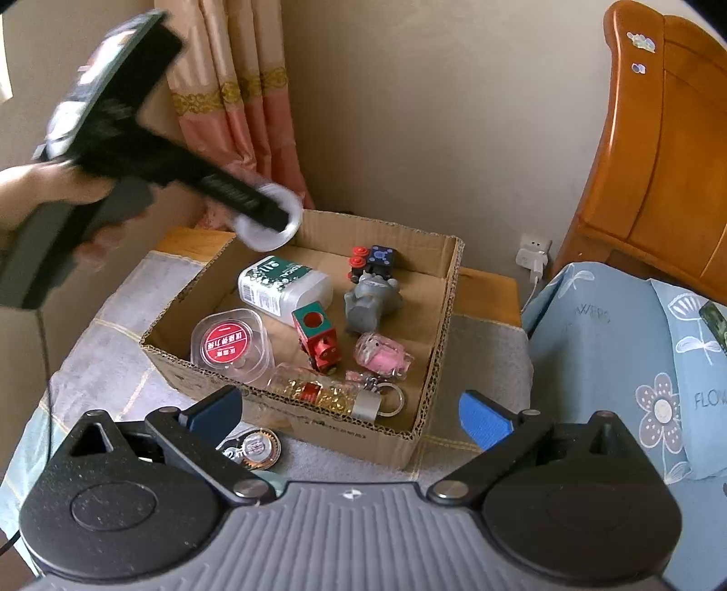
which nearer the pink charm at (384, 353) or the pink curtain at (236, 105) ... The pink charm
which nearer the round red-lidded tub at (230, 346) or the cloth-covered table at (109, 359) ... The round red-lidded tub
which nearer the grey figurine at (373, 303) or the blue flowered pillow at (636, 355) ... The grey figurine
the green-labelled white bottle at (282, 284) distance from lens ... 32 centimetres
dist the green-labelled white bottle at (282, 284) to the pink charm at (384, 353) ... 12 centimetres
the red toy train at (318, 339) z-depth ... 29 centimetres
